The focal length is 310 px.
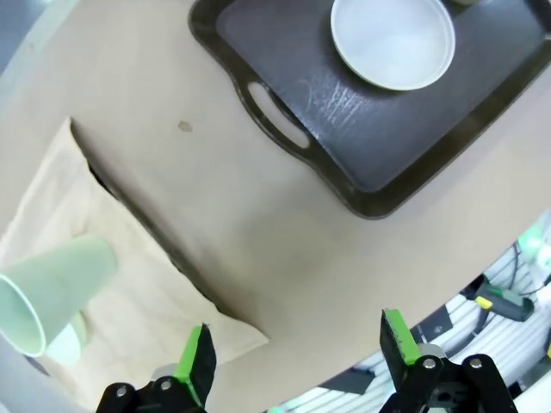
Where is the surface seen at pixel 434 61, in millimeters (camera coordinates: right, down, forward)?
(166, -154, 261)

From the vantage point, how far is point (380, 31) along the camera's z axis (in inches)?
10.17

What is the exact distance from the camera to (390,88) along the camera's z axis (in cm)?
27.3

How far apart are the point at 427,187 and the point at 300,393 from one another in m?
0.337

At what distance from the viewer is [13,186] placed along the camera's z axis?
298 millimetres

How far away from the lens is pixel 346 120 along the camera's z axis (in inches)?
12.00

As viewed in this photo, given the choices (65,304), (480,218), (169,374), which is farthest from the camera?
(480,218)

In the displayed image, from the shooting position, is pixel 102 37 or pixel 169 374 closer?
pixel 169 374

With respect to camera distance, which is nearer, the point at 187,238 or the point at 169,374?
the point at 169,374

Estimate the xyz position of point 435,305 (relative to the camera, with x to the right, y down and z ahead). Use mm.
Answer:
(227, 127, 377)

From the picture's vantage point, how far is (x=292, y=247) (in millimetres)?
343

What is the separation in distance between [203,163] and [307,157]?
10.7cm

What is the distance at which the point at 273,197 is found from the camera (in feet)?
1.071

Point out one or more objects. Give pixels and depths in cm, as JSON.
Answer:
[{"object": "tray", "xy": [362, 129], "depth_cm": 30.7}, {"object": "mat", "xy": [130, 285], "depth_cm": 33.2}]

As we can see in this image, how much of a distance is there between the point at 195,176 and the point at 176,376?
24.7 cm

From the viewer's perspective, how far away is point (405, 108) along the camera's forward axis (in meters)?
0.302

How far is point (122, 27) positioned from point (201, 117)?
0.140 metres

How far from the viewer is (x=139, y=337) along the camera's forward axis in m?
0.355
